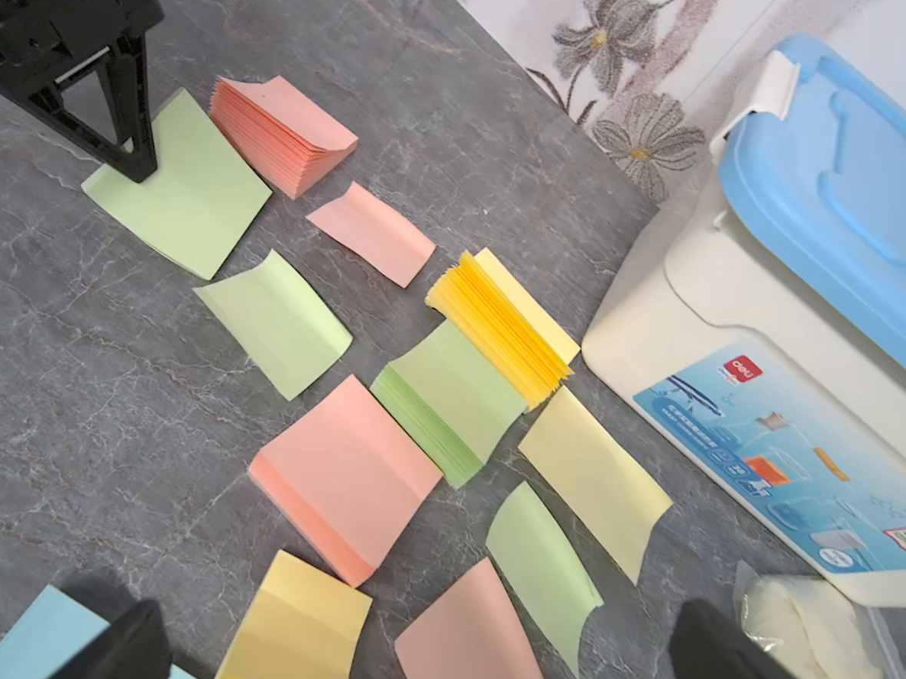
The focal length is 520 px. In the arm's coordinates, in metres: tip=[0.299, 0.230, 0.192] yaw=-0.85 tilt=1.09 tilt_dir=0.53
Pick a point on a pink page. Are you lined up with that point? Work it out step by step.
Pink page: at (463, 650)
Spot straight below the gripper: (292, 675)
Gap right in the image: about 0.091 m
Gap up in the image: about 0.014 m
Image right, in the arm's axes = (cos(yaw), sin(yaw)) = (cos(-0.85), sin(-0.85)) = (0.660, -0.751)
Image up, in the arm's axes = (-sin(yaw), cos(yaw)) = (0.751, 0.660)
Move = gap right * image right + gap up * image up = 0.091 * (0.660, -0.751) + 0.014 * (0.751, 0.660) = (0.071, -0.059) m
Target = tip + move = (0.299, 0.230) + (0.071, -0.059) = (0.370, 0.171) m
Length of the move = sqrt(0.071^2 + (-0.059)^2) = 0.092 m
Lined up (within 0.02 m)? 0.092 >= 0.02, so no
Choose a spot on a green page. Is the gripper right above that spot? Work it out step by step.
Green page: at (193, 208)
Spot straight below the gripper: (292, 675)
Gap right in the image: about -0.093 m
Gap up in the image: about 0.232 m
Image right, in the arm's axes = (cos(yaw), sin(yaw)) = (cos(-0.85), sin(-0.85)) = (0.660, -0.751)
Image up, in the arm's axes = (-sin(yaw), cos(yaw)) = (0.751, 0.660)
Move = gap right * image right + gap up * image up = -0.093 * (0.660, -0.751) + 0.232 * (0.751, 0.660) = (0.113, 0.223) m
Target = tip + move = (0.299, 0.230) + (0.113, 0.223) = (0.412, 0.453) m
Length of the move = sqrt(0.113^2 + 0.223^2) = 0.250 m
Lined up (within 0.02 m)? 0.250 >= 0.02, so no
